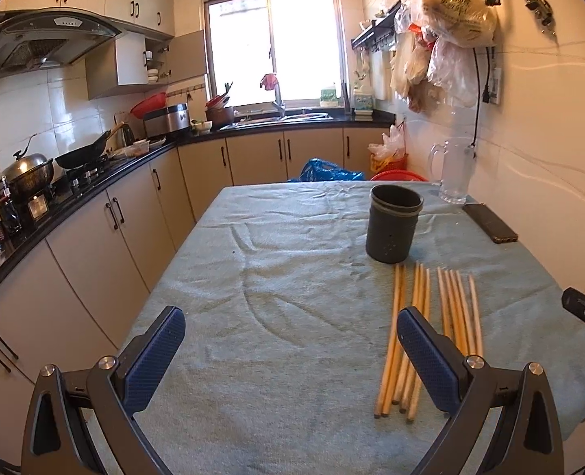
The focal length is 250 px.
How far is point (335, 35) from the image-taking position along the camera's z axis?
5.086 ft

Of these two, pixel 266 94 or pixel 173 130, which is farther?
pixel 266 94

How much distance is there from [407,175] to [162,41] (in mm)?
2142

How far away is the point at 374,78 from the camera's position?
1489mm

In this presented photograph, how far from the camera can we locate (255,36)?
158.0 cm

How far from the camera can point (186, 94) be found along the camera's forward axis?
1.726 metres

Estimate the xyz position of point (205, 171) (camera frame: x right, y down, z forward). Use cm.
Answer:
(-58.7, -44.2, 156.8)

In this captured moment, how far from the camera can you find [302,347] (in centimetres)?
25.7

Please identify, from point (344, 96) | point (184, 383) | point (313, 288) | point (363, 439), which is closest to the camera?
point (363, 439)

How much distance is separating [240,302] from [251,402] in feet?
0.469

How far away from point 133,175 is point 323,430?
127.7 centimetres

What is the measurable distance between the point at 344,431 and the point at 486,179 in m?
0.821

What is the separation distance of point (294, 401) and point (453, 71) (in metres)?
0.945

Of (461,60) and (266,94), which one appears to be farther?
(266,94)

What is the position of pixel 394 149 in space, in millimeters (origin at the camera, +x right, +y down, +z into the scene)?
(553, -473, 1210)

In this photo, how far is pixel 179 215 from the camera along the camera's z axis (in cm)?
155.2

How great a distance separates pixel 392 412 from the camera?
0.177 meters

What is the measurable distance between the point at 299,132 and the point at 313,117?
0.224 meters

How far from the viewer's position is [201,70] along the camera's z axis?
1.632 meters

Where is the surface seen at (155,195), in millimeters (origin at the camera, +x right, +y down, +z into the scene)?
(-774, -235, 1243)

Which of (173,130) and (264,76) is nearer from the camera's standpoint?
(173,130)

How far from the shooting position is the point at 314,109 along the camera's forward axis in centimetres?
180.8

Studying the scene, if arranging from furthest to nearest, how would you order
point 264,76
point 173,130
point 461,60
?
1. point 264,76
2. point 173,130
3. point 461,60
